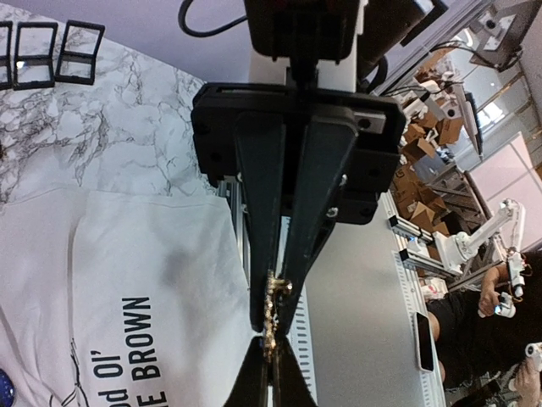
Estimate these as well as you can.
Q: Is the spot at <500, 107> farther from the camera than the spot at <107, 71>?
[A] Yes
[B] No
A: A
Q: What depth would a depth sensor at the camera report for the spot at <94, 281>?
[A] 16 cm
[B] 26 cm
[C] 10 cm
A: B
Q: Does the spot at <315, 158> fall at a range of less than 7 cm from the camera?
[A] No
[B] Yes
A: A
Q: Give me the range from the camera to the spot at <163, 192>.
[A] 38 cm
[B] 70 cm
A: A
Q: What depth would a depth sensor at the camera report for the spot at <206, 92>?
[A] 19 cm
[B] 13 cm
A: B
Q: Estimate the distance between the camera and the spot at <228, 158>.
[A] 21 cm
[B] 9 cm
[C] 14 cm
[D] 33 cm
A: C
